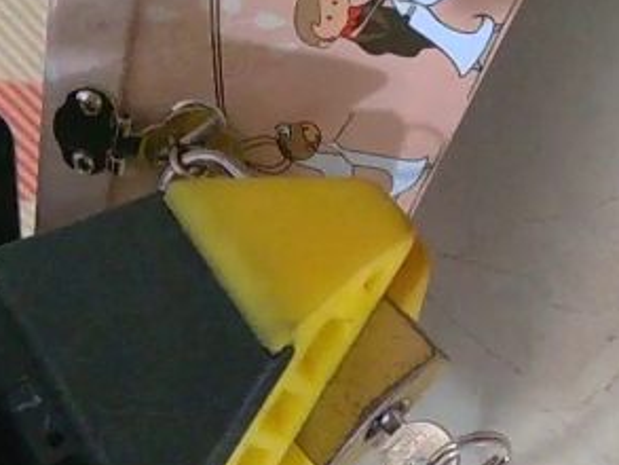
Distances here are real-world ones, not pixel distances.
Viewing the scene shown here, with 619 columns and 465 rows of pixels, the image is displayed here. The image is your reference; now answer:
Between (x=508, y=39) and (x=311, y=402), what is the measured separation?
135 millimetres

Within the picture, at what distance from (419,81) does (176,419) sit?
0.084 m

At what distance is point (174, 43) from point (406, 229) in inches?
2.23

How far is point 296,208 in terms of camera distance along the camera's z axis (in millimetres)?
139

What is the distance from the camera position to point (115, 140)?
17.1 cm

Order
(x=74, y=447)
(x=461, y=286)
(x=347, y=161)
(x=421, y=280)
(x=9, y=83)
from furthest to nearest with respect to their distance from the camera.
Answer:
(x=9, y=83) → (x=461, y=286) → (x=347, y=161) → (x=421, y=280) → (x=74, y=447)

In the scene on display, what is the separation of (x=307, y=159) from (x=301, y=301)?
2.21 inches

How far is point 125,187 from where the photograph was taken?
175mm

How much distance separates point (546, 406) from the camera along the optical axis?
8.31 inches

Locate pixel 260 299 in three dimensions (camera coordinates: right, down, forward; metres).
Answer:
(-0.007, 0.010, 0.126)

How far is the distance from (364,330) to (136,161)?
0.061 m

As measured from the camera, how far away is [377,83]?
167 millimetres

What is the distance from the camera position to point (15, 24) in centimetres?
64.8

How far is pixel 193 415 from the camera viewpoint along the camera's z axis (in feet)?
0.404

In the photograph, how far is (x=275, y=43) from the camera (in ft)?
0.531

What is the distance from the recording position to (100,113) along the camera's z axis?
168mm

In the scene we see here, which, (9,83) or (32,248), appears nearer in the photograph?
(32,248)

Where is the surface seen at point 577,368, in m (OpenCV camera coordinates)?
(0.067, 0.034, 0.199)

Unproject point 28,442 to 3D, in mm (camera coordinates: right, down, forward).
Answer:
(-44, 34, 136)

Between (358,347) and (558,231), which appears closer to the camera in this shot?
(358,347)

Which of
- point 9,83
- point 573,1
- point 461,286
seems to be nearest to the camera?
point 573,1

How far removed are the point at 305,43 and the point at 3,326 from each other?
2.91 inches

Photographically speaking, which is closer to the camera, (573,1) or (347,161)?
(347,161)
